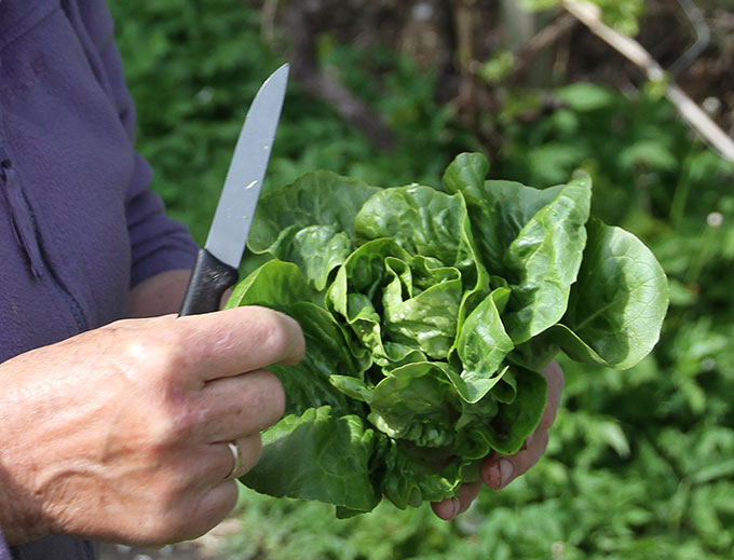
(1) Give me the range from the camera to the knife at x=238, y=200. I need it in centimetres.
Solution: Somewhere near 55.9 cm.
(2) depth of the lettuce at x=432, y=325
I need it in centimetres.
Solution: Maybe 60.0 cm.
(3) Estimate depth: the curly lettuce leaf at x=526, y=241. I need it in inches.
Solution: I'd say 24.3 in.
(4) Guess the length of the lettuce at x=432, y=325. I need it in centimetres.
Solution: Probably 23.5 cm.
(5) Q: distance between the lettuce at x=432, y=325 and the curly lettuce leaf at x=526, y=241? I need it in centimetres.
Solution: It comes to 6.8 cm.
